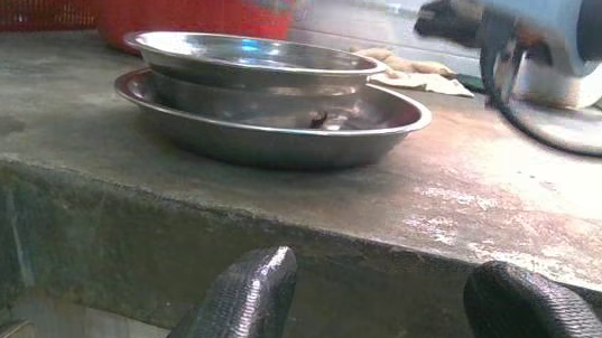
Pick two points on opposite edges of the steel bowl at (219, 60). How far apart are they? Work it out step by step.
Real size ≈ 12.0 cm
Endpoints: (140, 50), (367, 79)
Size in pixels = √((367 - 140)² + (79 - 50)²) = 229 px
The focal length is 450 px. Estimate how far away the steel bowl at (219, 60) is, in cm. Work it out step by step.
Distance = focal length × real size / size in pixels = 450 × 12.0 / 229 = 23.6 cm
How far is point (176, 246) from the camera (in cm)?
20.4
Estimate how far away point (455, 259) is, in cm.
18.3
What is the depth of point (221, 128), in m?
0.207
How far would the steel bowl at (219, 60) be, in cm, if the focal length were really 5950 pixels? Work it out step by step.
Distance = focal length × real size / size in pixels = 5950 × 12.0 / 229 = 311.8 cm
